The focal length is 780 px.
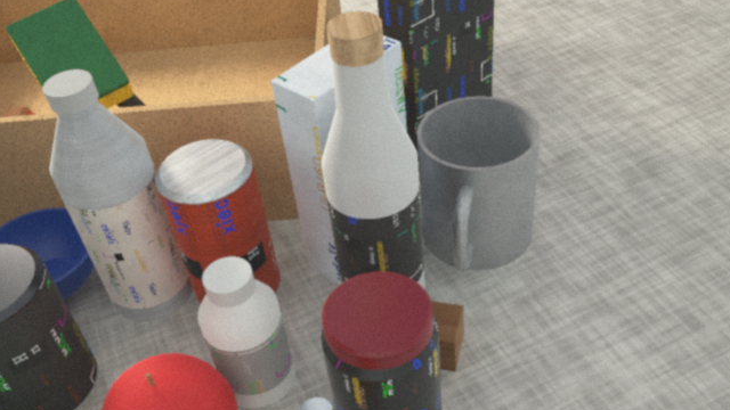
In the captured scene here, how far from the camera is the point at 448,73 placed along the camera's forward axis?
0.648 metres

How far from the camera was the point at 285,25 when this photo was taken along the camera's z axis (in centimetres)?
86.7

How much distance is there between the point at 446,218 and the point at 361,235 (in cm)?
10.1

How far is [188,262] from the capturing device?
55.4 centimetres

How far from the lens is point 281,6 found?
2.794ft

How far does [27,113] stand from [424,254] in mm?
376

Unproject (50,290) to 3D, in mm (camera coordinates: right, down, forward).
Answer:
(-198, 54, 492)

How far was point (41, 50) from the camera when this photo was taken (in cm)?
68.2

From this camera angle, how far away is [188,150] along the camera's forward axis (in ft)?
1.772

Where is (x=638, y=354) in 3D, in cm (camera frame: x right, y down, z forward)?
(18.5, 10.2, 52.7)

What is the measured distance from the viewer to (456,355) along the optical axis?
1.722ft

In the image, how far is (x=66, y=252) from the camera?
645mm

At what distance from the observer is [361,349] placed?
0.419m

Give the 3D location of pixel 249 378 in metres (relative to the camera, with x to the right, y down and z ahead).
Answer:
(-0.075, 0.112, 0.501)

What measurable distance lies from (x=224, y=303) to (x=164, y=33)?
49.5 centimetres
